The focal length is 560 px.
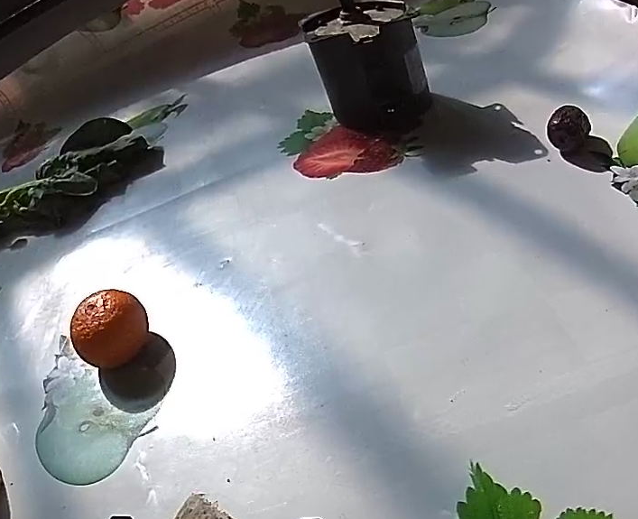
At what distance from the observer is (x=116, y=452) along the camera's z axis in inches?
7.04

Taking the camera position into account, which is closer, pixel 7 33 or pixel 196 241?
pixel 196 241

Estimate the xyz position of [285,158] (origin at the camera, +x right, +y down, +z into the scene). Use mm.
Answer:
(-17, -56, 301)

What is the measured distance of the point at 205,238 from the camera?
0.869 ft

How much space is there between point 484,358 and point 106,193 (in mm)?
267

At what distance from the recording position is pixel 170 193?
1.022ft

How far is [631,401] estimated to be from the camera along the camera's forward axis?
142mm

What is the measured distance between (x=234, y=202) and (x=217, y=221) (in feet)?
0.050

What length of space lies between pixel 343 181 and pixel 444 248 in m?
0.073

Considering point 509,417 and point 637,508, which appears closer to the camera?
point 637,508

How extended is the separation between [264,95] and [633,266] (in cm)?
27.5

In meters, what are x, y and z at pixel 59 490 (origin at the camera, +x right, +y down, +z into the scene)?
(-0.094, 0.082, 0.172)

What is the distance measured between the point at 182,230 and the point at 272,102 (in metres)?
0.136

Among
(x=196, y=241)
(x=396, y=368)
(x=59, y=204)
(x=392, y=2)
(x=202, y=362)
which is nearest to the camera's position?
(x=396, y=368)

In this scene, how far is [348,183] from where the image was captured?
0.865 ft

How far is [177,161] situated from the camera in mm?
342

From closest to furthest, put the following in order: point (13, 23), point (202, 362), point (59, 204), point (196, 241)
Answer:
1. point (202, 362)
2. point (196, 241)
3. point (59, 204)
4. point (13, 23)

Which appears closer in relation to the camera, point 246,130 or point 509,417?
point 509,417

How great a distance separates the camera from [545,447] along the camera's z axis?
14.0 centimetres

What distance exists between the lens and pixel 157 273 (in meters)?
0.254

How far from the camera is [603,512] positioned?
0.121 metres

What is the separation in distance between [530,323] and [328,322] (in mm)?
71

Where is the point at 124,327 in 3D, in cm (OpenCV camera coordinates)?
(-7.5, 2.5, 20.4)
